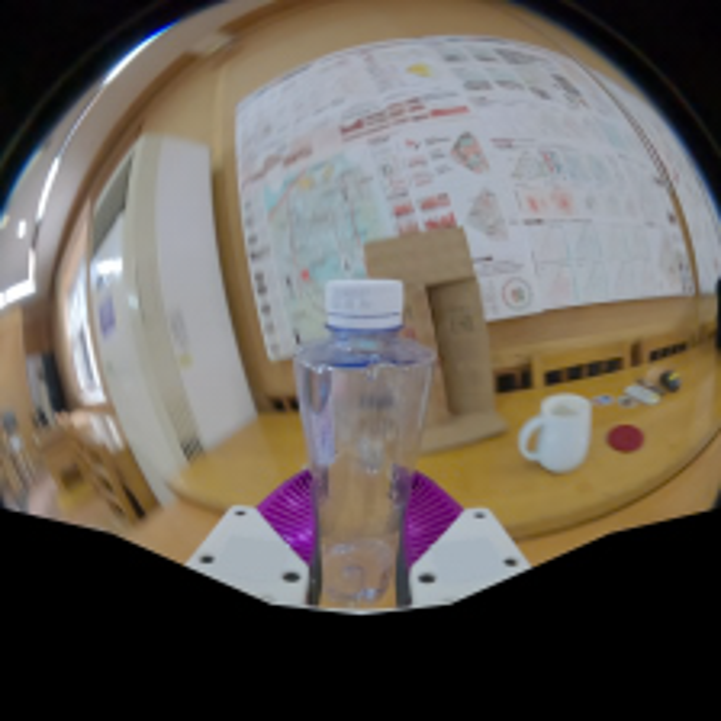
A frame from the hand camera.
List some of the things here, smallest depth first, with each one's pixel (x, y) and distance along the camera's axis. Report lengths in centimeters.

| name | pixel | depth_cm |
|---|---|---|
| white mug | [564, 420] | 30.1 |
| brown cardboard box | [436, 268] | 51.8 |
| wooden chair | [561, 365] | 61.5 |

